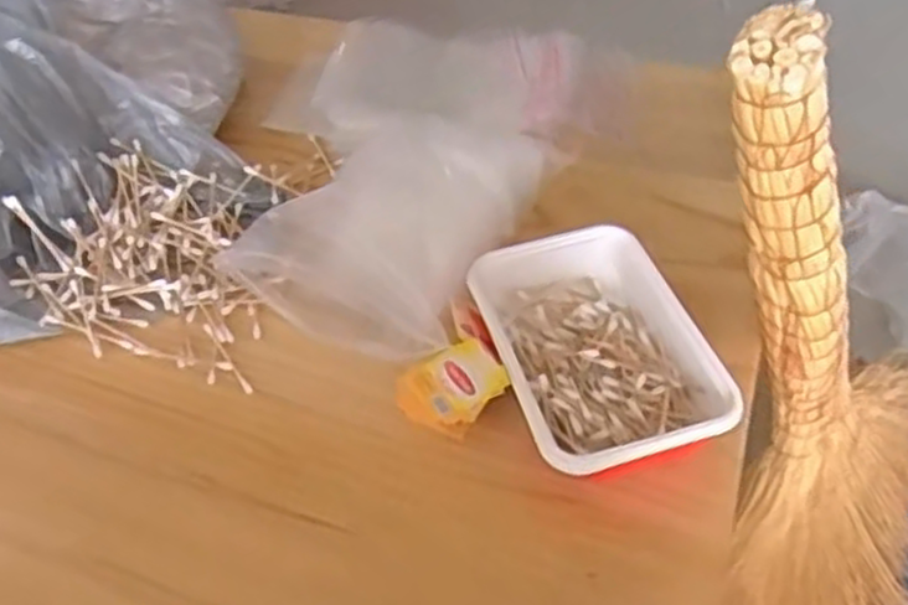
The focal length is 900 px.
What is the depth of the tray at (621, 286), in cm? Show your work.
Edge pixels: (560, 234), (658, 456)
Actual span ~ 14.8 cm
Span in pixels = sqrt((658 - 560)**2 + (456 - 234)**2) = 243 px
Depth = focal length * actual span / span in pixels = 900 * 14.8 / 243 = 54.8 cm
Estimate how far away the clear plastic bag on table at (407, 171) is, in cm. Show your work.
Edge pixels: (570, 34), (361, 352)
Actual span ~ 30.8 cm
Span in pixels = sqrt((570 - 361)**2 + (352 - 34)**2) = 381 px
Depth = focal length * actual span / span in pixels = 900 * 30.8 / 381 = 72.8 cm
